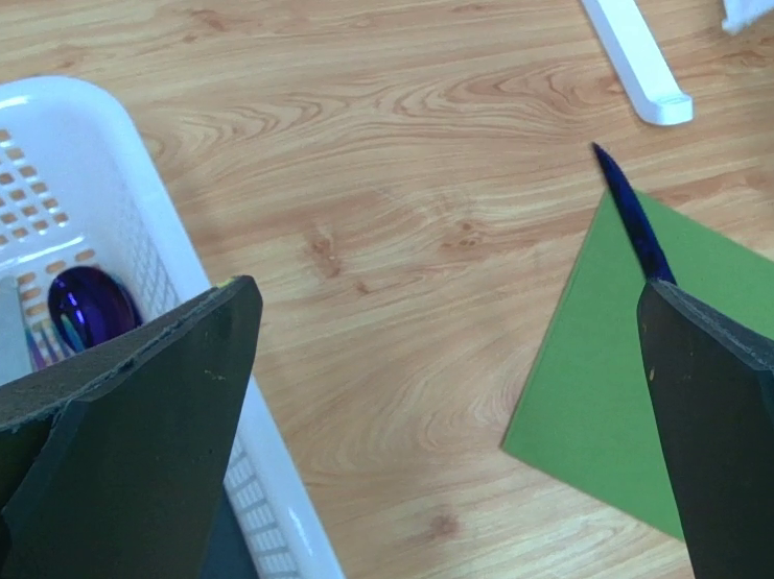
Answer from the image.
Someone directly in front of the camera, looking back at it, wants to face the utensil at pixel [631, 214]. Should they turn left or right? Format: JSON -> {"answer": "left"}
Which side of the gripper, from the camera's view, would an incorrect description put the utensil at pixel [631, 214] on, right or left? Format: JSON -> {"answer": "left"}
